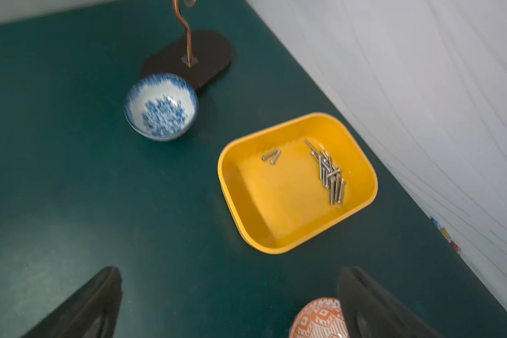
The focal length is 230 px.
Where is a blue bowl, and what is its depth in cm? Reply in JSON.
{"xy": [162, 106], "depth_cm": 41.7}
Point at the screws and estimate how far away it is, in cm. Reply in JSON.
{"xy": [330, 175], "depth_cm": 43.9}
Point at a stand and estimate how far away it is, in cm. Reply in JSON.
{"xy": [204, 54], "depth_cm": 52.8}
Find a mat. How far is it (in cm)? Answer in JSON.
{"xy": [36, 129], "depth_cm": 39.5}
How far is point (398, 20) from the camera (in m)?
0.386
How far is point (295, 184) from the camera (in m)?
0.430
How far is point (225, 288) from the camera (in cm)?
33.1
